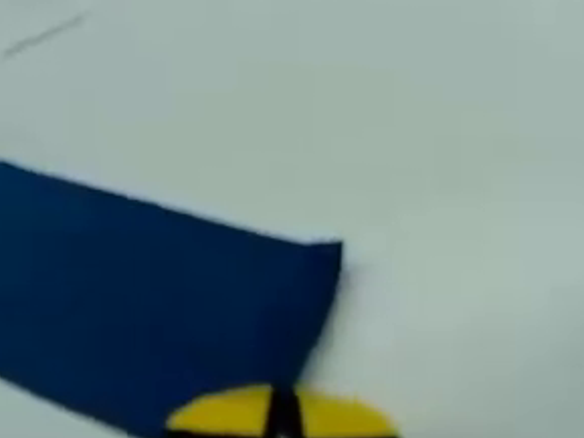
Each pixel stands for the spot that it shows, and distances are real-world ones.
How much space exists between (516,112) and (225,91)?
0.493ft

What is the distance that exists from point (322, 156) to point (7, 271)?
17.3cm

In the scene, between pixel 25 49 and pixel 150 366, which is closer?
pixel 150 366

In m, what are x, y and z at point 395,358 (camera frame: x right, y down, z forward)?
(0.033, 0.045, 0.129)

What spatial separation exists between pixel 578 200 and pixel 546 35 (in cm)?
11.3

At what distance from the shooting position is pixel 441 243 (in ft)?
0.481

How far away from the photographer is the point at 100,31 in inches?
12.73

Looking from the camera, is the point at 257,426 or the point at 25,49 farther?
the point at 25,49

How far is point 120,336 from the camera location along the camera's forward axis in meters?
0.154

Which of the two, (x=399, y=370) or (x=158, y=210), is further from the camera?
(x=158, y=210)

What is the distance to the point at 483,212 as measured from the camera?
0.148 meters

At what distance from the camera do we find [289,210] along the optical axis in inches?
6.69

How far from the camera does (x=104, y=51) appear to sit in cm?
29.6

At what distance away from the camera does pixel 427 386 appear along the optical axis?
0.399 ft

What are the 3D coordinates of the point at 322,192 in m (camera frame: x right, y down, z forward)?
(0.012, -0.010, 0.171)

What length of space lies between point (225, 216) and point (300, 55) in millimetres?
108

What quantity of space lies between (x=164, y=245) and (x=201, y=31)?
17.2 centimetres

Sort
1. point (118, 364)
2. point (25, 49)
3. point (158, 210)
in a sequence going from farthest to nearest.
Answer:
point (25, 49), point (158, 210), point (118, 364)

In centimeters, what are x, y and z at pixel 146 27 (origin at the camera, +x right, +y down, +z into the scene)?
(-11.6, -15.3, 29.9)

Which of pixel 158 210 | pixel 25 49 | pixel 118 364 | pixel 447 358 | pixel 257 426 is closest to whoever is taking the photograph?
pixel 257 426

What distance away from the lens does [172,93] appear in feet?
0.770

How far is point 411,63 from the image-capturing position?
201mm

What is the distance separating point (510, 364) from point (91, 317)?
159mm
